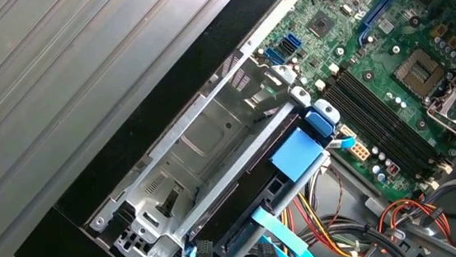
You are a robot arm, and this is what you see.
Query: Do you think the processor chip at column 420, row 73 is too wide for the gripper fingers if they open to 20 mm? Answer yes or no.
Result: yes
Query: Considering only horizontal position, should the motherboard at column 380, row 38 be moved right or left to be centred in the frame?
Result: left
